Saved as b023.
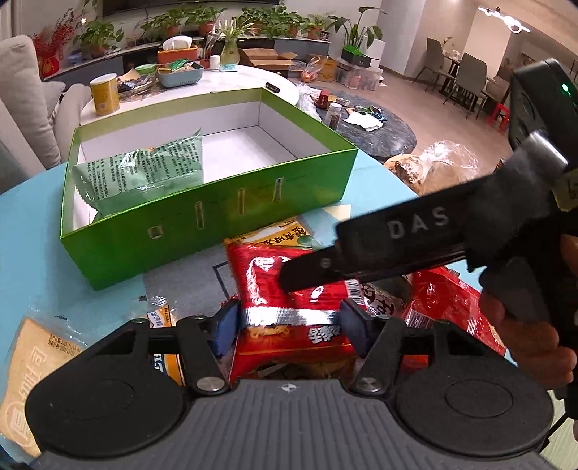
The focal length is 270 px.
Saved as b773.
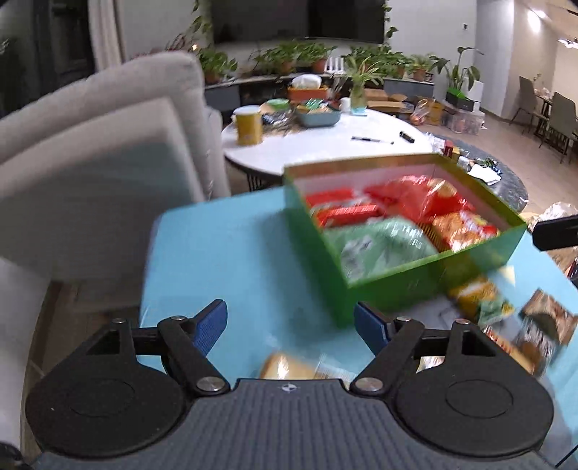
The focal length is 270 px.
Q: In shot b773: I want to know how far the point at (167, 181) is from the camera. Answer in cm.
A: Approx. 36.4 centimetres
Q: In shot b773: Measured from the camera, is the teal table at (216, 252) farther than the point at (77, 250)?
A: No
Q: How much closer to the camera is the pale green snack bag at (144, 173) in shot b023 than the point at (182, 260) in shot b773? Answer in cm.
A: 12.6 centimetres
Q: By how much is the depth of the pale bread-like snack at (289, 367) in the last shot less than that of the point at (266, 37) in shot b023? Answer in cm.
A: 171.2 centimetres
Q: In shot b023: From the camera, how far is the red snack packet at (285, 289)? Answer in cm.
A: Approx. 13.1 centimetres
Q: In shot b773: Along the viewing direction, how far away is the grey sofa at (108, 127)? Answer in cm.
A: Approx. 27.3 centimetres
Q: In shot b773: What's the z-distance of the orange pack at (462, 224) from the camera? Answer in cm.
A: Approx. 28.9 centimetres
